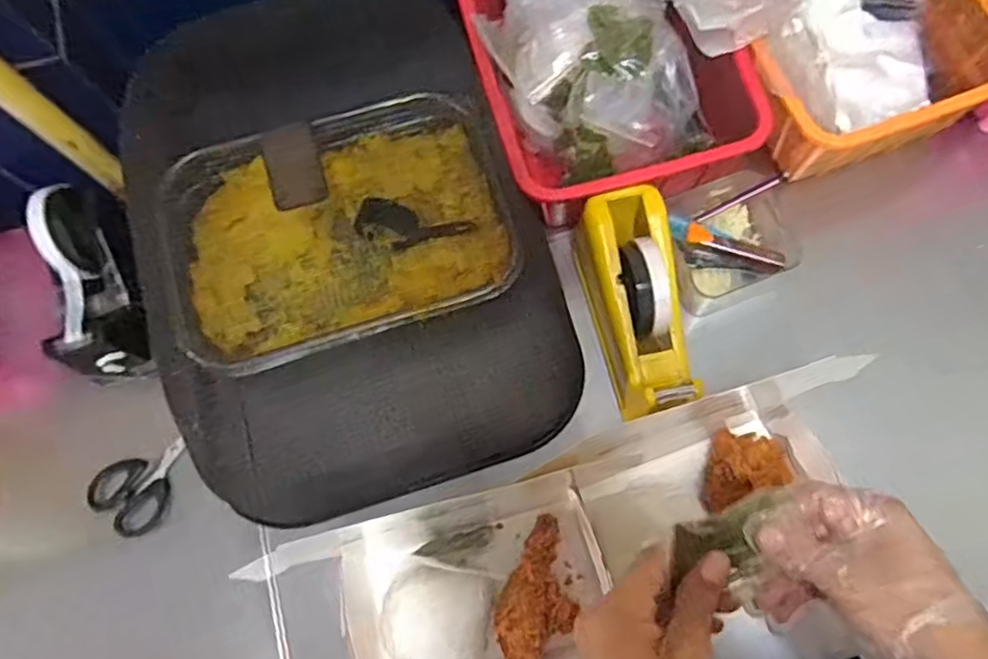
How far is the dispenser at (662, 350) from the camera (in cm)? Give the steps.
Edges: (609, 192), (657, 412)
Physical span ≈ 18.9 cm
Span in the image = √((657 − 609)² + (412 − 192)²) = 225 px
Focal length ≈ 660 px
Depth = focal length × physical span / span in the image = 660 × 18.9 / 225 = 55.4 cm
